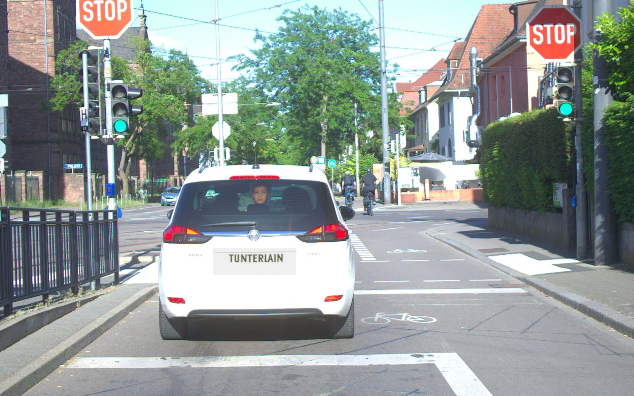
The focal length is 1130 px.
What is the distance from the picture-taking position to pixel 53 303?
11.5 metres

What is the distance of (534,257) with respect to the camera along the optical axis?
64.1 feet

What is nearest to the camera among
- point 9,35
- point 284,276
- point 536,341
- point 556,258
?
point 284,276

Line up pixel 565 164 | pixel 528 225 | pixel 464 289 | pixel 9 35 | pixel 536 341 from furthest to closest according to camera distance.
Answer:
pixel 9 35, pixel 528 225, pixel 565 164, pixel 464 289, pixel 536 341

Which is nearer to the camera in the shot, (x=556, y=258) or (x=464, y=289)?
(x=464, y=289)

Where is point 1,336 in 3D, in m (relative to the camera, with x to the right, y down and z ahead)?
(-2.49, 1.12, 8.97)

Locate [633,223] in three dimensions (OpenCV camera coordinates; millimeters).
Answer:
(4517, 419, 16054)

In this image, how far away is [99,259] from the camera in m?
13.8

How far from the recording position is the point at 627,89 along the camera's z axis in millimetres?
17090

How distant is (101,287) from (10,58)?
6349 cm

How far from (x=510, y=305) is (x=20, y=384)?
7.00 m

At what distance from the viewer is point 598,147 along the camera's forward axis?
17.5 meters

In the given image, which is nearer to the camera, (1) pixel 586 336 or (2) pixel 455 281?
(1) pixel 586 336

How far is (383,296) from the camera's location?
14.5 metres

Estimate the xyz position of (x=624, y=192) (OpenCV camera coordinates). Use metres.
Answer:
(4.41, -0.02, 16.08)

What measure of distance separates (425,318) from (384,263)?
7.44m

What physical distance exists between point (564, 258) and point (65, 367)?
38.4 feet

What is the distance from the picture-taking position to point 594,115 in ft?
65.6

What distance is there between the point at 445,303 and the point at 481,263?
5.82m

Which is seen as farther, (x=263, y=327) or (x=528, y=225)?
(x=528, y=225)

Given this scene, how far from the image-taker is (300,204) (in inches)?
383

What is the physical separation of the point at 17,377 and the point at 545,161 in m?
15.8

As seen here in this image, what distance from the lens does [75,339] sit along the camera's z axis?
10.1 m
